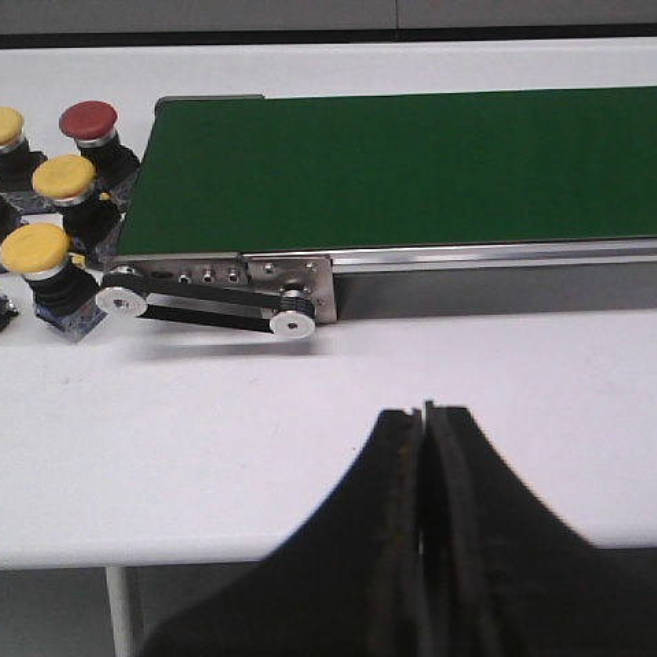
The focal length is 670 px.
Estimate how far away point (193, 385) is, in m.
0.425
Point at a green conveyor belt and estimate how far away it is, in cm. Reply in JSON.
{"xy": [500, 159], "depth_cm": 45.0}
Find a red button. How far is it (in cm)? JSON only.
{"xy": [89, 122], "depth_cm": 46.7}
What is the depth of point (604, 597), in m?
0.064
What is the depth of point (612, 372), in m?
0.431
